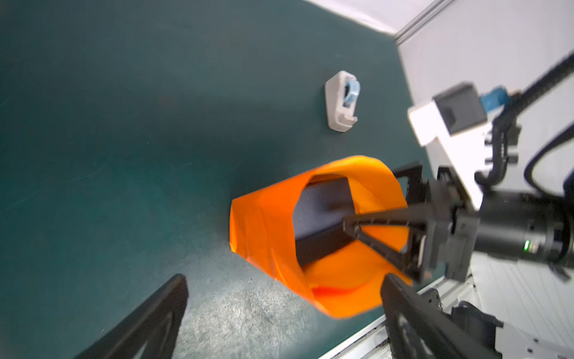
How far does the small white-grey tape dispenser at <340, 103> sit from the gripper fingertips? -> 41 cm
